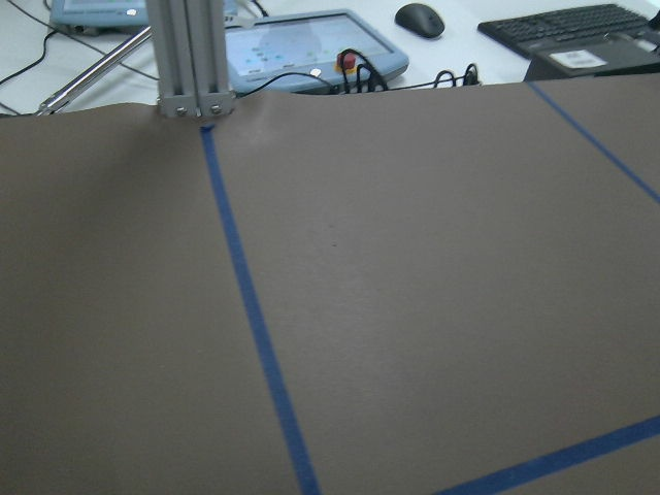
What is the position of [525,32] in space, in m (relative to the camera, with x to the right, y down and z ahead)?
(0.326, -0.362, 0.796)

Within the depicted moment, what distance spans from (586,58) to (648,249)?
33.6 cm

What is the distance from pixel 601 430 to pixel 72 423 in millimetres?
301

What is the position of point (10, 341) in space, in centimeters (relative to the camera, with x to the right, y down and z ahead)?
(-19.1, 5.5, 28.5)

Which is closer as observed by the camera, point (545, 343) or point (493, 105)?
point (545, 343)

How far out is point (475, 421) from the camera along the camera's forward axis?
0.913 feet

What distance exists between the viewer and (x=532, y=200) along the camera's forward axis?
404mm

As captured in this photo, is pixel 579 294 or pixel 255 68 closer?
pixel 579 294

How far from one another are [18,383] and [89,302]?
0.060 m

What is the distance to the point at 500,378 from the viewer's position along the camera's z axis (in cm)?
29.7

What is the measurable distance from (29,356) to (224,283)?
0.396 ft

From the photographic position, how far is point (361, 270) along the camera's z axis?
0.342m

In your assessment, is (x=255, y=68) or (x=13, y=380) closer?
(x=13, y=380)

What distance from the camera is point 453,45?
778 millimetres

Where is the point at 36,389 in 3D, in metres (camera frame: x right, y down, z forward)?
(-0.165, 0.079, 0.269)

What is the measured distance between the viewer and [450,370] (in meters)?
0.297

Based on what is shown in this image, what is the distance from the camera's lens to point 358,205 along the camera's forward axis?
383 mm

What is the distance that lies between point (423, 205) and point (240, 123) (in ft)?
0.598

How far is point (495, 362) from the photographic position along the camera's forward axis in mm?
304

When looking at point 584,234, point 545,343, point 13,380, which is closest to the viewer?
point 13,380

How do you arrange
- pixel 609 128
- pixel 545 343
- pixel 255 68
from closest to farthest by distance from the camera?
pixel 545 343, pixel 609 128, pixel 255 68

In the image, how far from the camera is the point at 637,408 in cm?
29.1

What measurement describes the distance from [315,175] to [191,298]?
15.0cm
